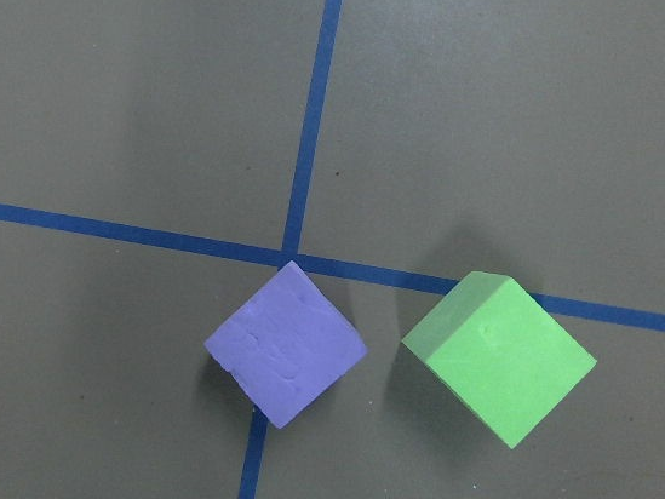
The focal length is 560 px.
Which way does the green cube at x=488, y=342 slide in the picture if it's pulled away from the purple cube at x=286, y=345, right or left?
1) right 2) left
1
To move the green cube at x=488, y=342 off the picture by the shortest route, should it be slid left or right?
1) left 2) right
2
